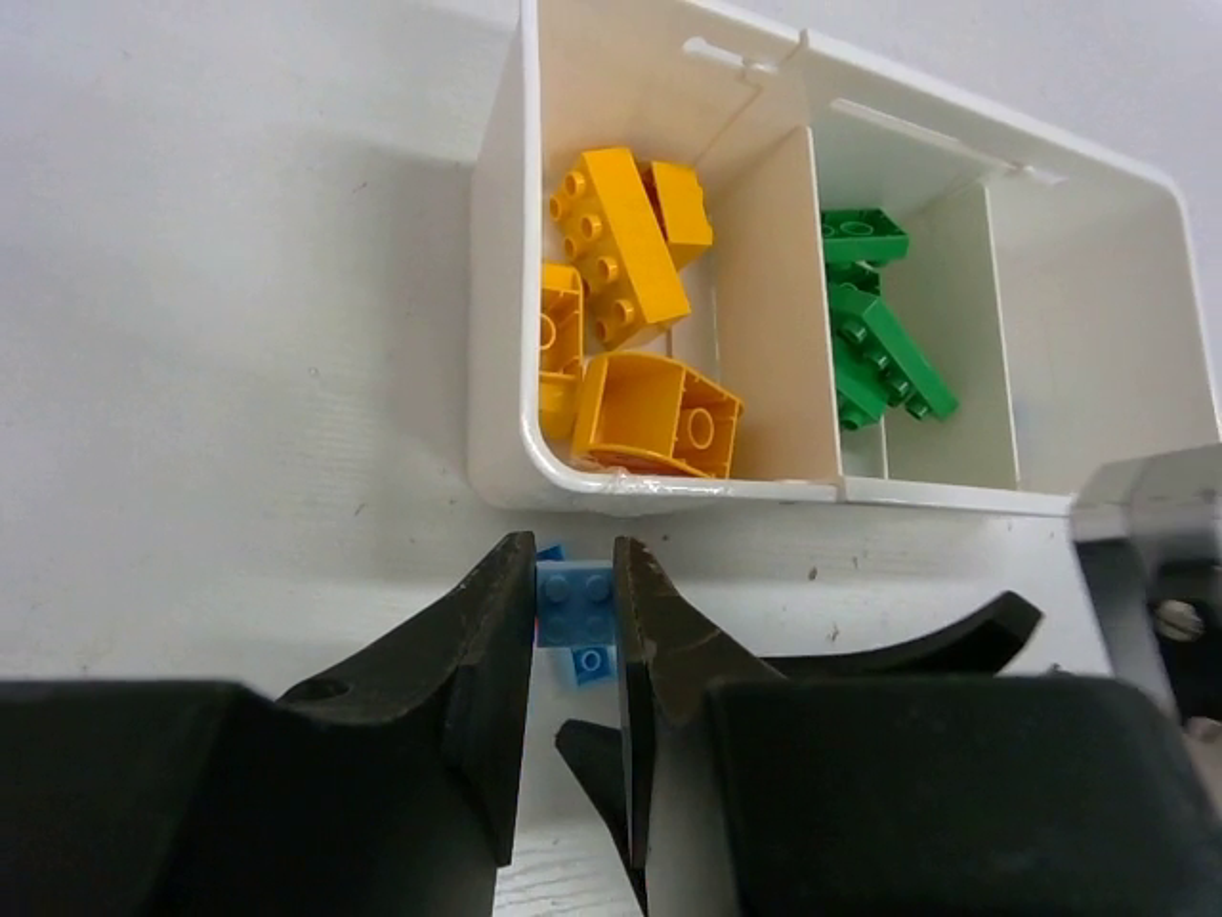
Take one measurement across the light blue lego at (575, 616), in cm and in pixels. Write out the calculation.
True span ≈ 1.5 cm
Edge pixels: (575, 562), (575, 646)
Span in pixels = 646 - 562 = 84 px
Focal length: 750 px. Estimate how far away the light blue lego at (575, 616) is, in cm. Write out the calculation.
Distance = focal length × true span / span in pixels = 750 × 1.5 / 84 = 13.4 cm
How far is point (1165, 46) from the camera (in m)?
0.526
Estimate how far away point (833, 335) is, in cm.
27.8
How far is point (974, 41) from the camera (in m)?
0.421
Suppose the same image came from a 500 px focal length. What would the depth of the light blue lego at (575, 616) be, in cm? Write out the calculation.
Distance = focal length × true span / span in pixels = 500 × 1.5 / 84 = 8.9 cm
